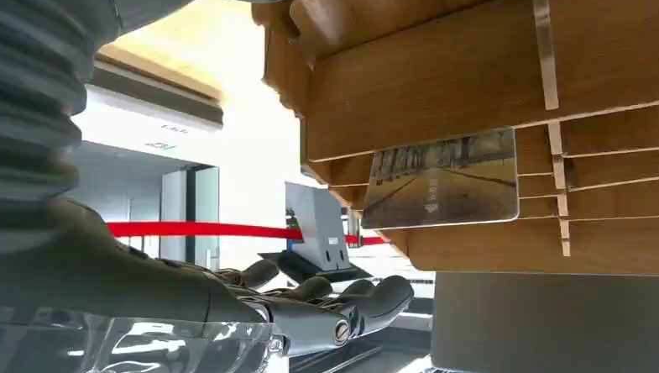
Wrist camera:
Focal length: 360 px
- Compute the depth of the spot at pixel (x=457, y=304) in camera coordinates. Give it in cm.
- 31.9 cm.
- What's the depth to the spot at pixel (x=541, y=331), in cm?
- 28.4 cm.
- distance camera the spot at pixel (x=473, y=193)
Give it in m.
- 0.124 m.
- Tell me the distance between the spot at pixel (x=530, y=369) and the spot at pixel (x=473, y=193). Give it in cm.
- 23.5 cm.
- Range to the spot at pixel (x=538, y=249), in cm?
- 22.5 cm.
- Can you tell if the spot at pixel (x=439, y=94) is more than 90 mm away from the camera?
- Yes.
